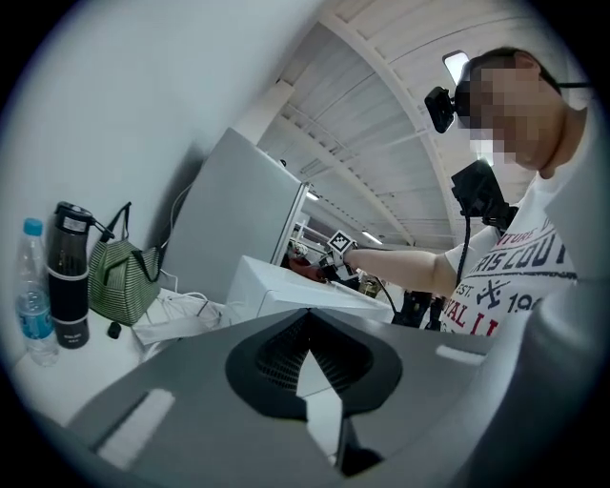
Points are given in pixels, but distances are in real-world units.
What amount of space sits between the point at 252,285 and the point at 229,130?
2.231 ft

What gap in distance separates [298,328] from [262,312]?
0.406 ft

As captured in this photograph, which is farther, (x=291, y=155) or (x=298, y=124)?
(x=291, y=155)

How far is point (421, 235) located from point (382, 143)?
332.9 centimetres

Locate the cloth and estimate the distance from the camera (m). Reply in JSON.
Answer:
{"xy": [303, 272], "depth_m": 0.524}

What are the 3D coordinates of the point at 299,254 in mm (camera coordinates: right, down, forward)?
(-97, 202, 2214)

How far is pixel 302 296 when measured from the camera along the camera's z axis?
231mm

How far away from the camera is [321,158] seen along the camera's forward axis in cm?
233.3

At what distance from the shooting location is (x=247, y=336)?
0.064 m

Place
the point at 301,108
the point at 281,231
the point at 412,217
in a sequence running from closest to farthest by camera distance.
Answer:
the point at 281,231 → the point at 301,108 → the point at 412,217

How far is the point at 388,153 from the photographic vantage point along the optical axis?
1.826 meters

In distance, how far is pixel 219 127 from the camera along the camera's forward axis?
0.668m

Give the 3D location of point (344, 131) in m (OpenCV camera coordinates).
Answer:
(0.558, -1.597, 1.756)

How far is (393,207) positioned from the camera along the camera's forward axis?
317.7 centimetres

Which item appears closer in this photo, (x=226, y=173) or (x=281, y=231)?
(x=226, y=173)

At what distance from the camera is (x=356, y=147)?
1970 mm

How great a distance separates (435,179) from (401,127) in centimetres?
113.8

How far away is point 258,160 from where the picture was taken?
63.8 centimetres

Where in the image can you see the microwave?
[287, 291]
